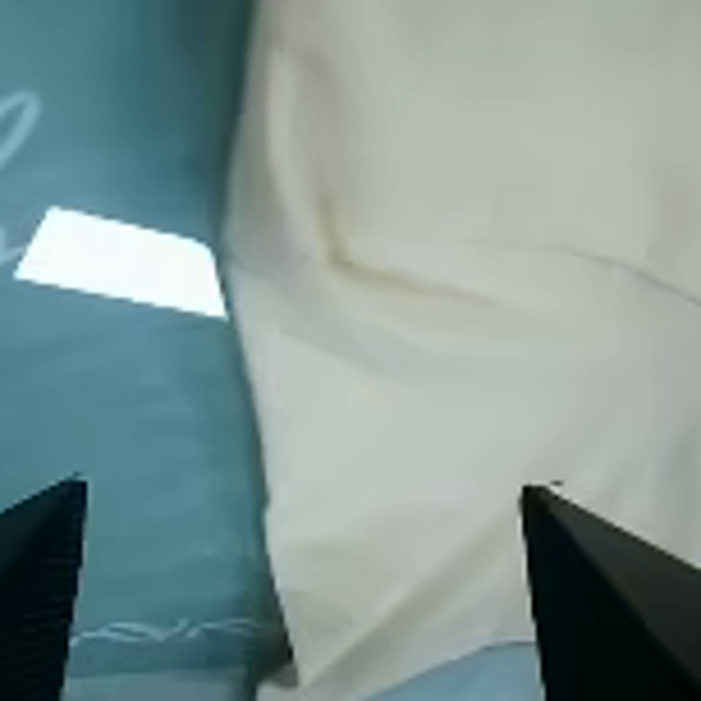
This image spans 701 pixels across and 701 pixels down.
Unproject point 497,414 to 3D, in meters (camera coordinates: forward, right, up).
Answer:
(0.298, 0.039, -0.017)

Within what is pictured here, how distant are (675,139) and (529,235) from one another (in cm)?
4.0

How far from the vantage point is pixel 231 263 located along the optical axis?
0.710 feet

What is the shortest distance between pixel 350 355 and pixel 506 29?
81mm

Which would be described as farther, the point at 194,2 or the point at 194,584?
the point at 194,584

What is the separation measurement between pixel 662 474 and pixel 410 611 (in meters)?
0.100

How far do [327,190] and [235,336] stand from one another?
0.037 meters

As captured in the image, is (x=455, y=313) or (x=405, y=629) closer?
(x=455, y=313)

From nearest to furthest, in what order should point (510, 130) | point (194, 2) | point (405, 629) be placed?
point (194, 2)
point (510, 130)
point (405, 629)

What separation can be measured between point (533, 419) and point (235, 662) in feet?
0.365

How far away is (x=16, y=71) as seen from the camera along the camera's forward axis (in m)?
0.168

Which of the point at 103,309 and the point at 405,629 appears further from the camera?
the point at 405,629

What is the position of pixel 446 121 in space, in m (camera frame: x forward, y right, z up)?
(0.219, 0.019, 0.045)

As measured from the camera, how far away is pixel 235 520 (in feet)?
0.900

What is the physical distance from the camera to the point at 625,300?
28.9cm

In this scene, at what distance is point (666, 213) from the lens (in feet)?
0.891

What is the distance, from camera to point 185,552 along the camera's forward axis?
274 mm

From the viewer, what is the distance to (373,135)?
8.39 inches

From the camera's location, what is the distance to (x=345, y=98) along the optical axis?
0.204 m

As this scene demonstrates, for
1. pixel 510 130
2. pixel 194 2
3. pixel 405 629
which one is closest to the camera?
pixel 194 2

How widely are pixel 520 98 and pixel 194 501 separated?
0.390 ft

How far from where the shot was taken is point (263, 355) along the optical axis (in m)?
0.238

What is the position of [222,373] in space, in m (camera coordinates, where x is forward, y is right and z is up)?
(0.236, -0.028, -0.005)
